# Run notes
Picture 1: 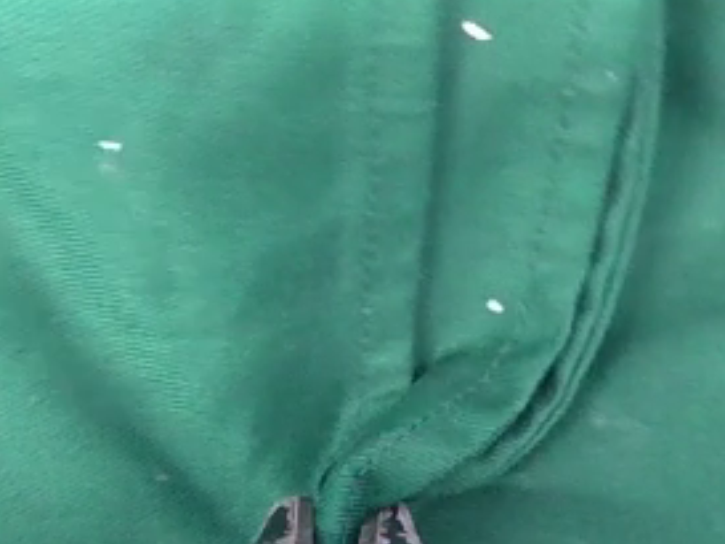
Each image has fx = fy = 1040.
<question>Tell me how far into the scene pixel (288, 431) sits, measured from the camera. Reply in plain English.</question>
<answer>14.4 centimeters from the camera.</answer>
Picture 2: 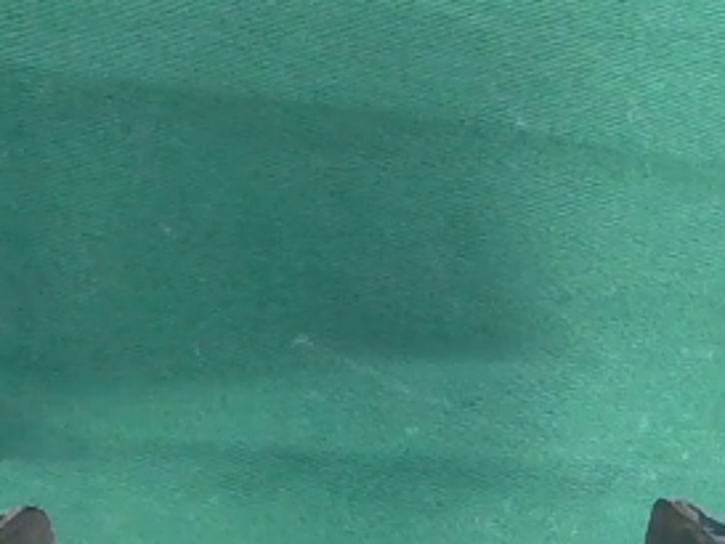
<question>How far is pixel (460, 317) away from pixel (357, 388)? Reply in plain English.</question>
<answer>It comes to 2.0 centimeters.</answer>
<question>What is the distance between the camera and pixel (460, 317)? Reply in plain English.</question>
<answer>That's 16.4 centimeters.</answer>
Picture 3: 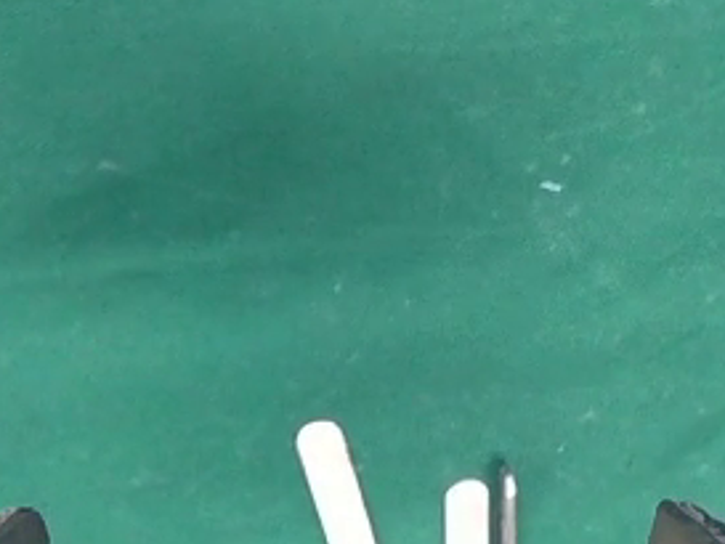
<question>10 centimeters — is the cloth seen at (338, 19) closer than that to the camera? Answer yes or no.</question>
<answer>No</answer>
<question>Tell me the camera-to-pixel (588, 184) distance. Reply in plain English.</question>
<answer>Close to 20.2 centimeters.</answer>
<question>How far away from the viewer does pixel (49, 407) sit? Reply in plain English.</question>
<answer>Roughly 21.4 centimeters.</answer>
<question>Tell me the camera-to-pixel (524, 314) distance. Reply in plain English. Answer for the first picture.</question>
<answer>It's roughly 13.9 centimeters from the lens.</answer>
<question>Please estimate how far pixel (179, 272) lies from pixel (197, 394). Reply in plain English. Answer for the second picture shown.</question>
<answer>Somewhere around 2.2 centimeters.</answer>
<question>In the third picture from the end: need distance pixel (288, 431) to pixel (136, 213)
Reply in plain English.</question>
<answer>That's roughly 3.7 centimeters.</answer>
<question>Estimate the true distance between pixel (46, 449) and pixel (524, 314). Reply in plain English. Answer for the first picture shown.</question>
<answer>Roughly 6.9 centimeters in a straight line.</answer>
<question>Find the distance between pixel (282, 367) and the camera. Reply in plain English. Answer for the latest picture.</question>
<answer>I'd say 21.4 centimeters.</answer>
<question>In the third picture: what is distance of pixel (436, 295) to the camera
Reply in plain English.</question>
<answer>It's about 21.0 centimeters away.</answer>
